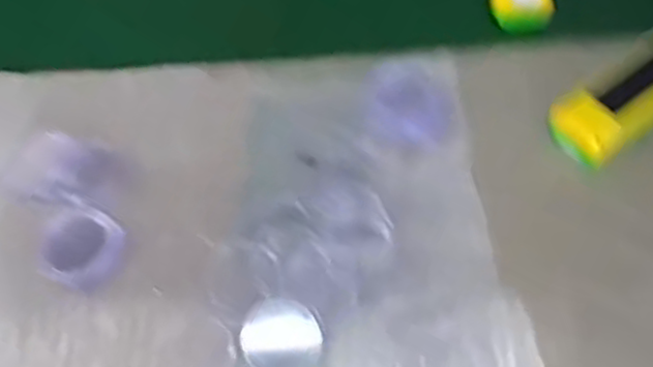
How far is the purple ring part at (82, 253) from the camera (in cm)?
46.3
